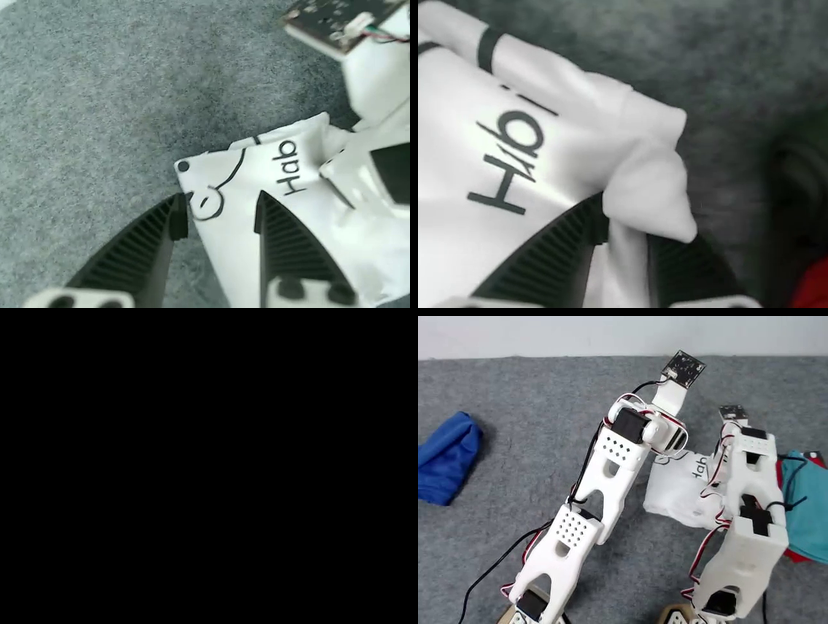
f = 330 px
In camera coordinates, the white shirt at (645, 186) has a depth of 0.104 metres.
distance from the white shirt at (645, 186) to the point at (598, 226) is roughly 0.024 metres
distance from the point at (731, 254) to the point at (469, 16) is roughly 0.120 metres
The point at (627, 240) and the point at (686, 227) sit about 0.023 metres from each other.
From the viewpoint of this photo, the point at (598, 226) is 0.115 metres away.
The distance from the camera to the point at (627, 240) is 0.115 metres.
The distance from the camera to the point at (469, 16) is 0.094 metres.
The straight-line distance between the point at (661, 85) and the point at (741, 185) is 0.046 metres.
